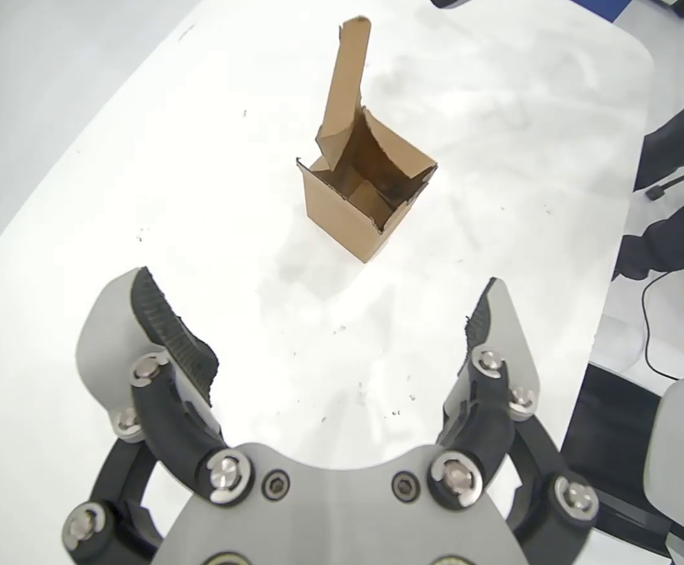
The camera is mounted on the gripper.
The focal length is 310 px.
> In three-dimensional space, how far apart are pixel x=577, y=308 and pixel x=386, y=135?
26.8 centimeters
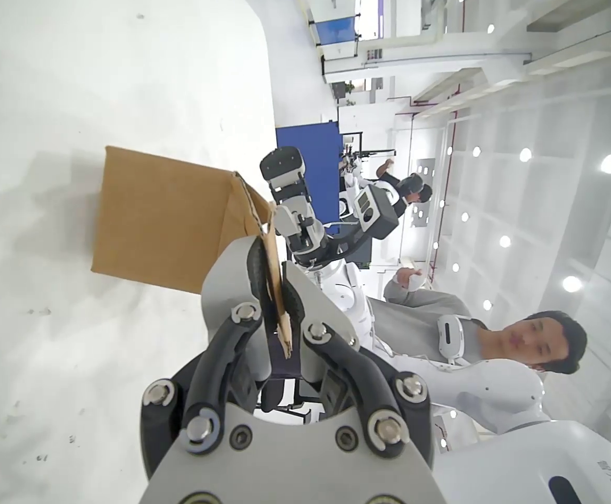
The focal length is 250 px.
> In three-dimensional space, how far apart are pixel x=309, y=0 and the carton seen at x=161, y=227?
558.6 centimeters
